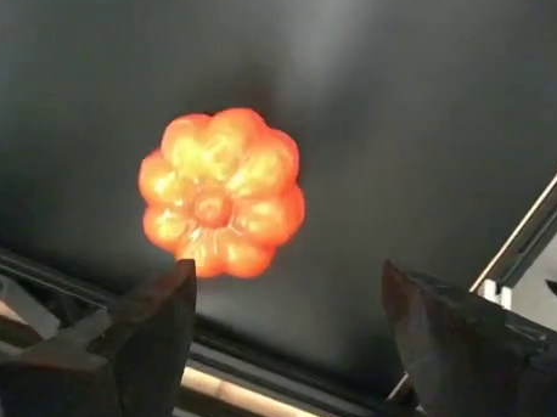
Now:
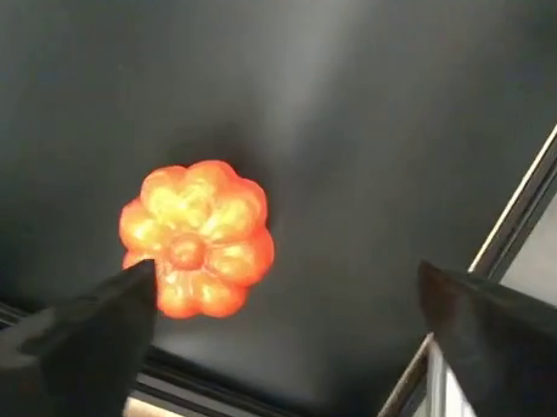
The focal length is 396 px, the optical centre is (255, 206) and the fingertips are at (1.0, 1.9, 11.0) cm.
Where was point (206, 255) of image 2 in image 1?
[232, 212]
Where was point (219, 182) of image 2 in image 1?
[247, 133]
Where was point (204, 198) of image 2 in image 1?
[232, 150]
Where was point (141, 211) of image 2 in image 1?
[162, 163]
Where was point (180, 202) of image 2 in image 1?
[205, 154]
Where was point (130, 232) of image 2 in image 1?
[150, 186]
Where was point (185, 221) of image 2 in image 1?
[210, 175]
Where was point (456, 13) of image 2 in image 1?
out of view
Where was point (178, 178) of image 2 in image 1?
[202, 127]
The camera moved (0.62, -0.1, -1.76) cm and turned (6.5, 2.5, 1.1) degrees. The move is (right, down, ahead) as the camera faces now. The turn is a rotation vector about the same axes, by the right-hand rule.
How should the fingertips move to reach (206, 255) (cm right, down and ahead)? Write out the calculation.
Same point in image 1: (232, 212)
Lens distortion: small
Without the rotation = (232, 212) rotated by (-6.5, -2.5, -1.1) degrees = (215, 258)
Shift in x = 215 - 206 = 9 px, too small to triangulate
Depth ≈ 18.5 cm
Right of the camera = (x - centre x) × depth / focal length = (206 - 255) × 18.5 / 396 = -2.3 cm
Down from the camera = (y - centre y) × depth / focal length = (255 - 206) × 18.5 / 396 = 2.3 cm
Offset = (right, down, depth) - fingertips = (-2.3, 2.3, 18.5) - (1.0, 1.9, 11.0) = (-3.3, 0.4, 7.5) cm
Between the fingers? no
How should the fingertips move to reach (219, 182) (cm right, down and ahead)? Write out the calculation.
Same point in image 1: (247, 133)
Lens distortion: small
Without the rotation = (247, 133) rotated by (-6.5, -2.5, -1.1) degrees = (229, 179)
Shift in x = 229 - 219 = 10 px
Pixels from centre = 229 - 255 = -26 px
Depth = (focal length × move right - pixels from centre × move ahead) / shift = (396 × 0.62 - (-26) × (-1.76)) / 10 = (245.52 - 45.76) / 10 = 199.76 / 10 = 20.0 cm
Right of the camera = (x - centre x) × depth / focal length = (219 - 255) × 20.0 / 396 = -1.8 cm
Down from the camera = (y - centre y) × depth / focal length = (182 - 206) × 20.0 / 396 = -1.2 cm
Offset = (right, down, depth) - fingertips = (-1.8, -1.2, 20.0) - (1.0, 1.9, 11.0) = (-2.8, -3.1, 9.0) cm
Between the fingers? no
